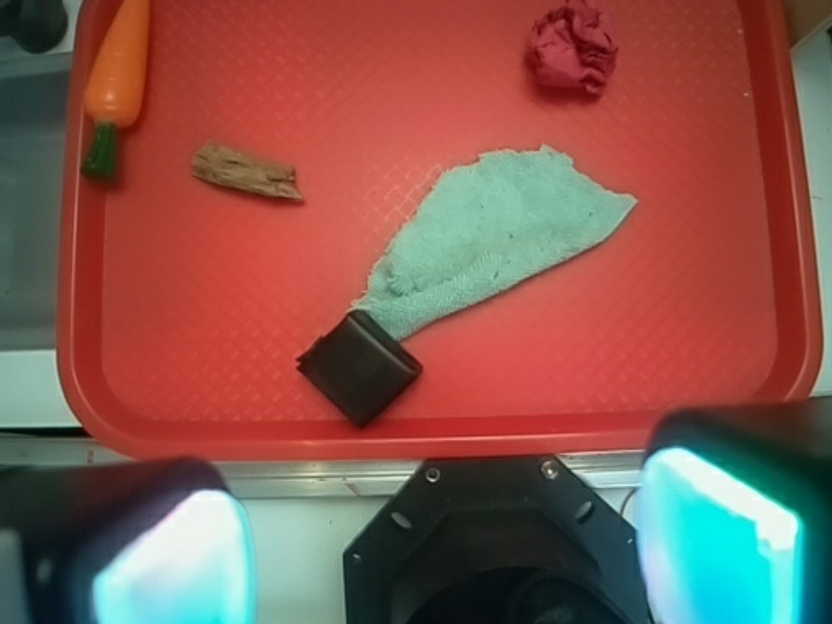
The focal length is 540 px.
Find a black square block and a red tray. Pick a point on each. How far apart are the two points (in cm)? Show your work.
Black square block: pixel (358, 367), depth ≈ 27.0 cm
Red tray: pixel (443, 429), depth ≈ 28.2 cm
Offset in the image plane ≈ 5.4 cm
Depth offset = 28.2 - 27.0 = 1.2 cm
Straight-line distance = √(offset in the image plane² + depth offset²) = √(5.4² + 1.2²) = 5.5 cm
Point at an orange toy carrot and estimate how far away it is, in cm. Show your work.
Pixel: (117, 53)
Edge pixels: (91, 73), (143, 79)
Apparent span = √((143 - 91)² + (79 - 73)²) = 52 px
Actual span ≈ 2.9 cm
Depth = focal length · actual span / apparent span = 540 · 2.9 / 52 = 30.1 cm
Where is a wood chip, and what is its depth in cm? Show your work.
Pixel: (248, 173)
Edge pixels: (192, 156), (299, 190)
Apparent span = √((299 - 192)² + (190 - 156)²) = 112 px
Actual span ≈ 6.2 cm
Depth = focal length · actual span / apparent span = 540 · 6.2 / 112 = 29.9 cm
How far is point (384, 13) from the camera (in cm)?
30.6
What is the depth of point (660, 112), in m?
0.30
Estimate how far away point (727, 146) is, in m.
0.30
